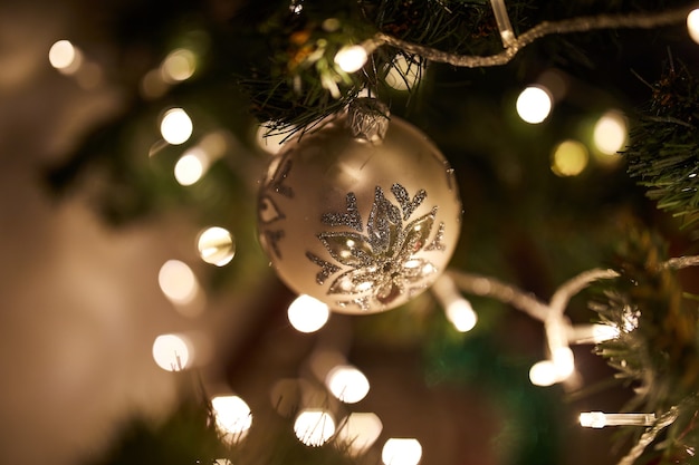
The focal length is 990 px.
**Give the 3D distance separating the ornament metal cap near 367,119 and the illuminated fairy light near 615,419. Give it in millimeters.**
131 mm

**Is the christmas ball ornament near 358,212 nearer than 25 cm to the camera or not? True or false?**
False

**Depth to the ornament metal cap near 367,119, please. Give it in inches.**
14 in

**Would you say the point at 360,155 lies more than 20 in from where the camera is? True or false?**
False

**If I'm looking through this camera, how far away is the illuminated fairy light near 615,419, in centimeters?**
33 cm

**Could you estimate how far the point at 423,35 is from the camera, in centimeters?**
34 cm

